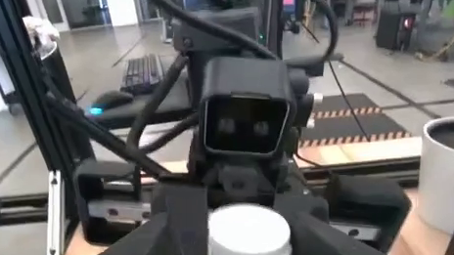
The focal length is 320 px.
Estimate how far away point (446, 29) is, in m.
4.005
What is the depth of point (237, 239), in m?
0.097
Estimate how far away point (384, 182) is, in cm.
18.3
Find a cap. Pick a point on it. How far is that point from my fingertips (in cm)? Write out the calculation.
Where the fingertips would meet: pixel (232, 225), depth ≈ 10.9 cm
Cap: pixel (249, 229), depth ≈ 10.2 cm
Forward = object depth − fingertip depth = 10.2 − 10.9 = -0.7 cm
Right of the fingertips ≈ 0.4 cm
Down from the fingertips ≈ 0.0 cm
Total distance = √(forward² + right² + down²) = √((-0.7)² + 0.4² + 0.0²) = 0.8 cm
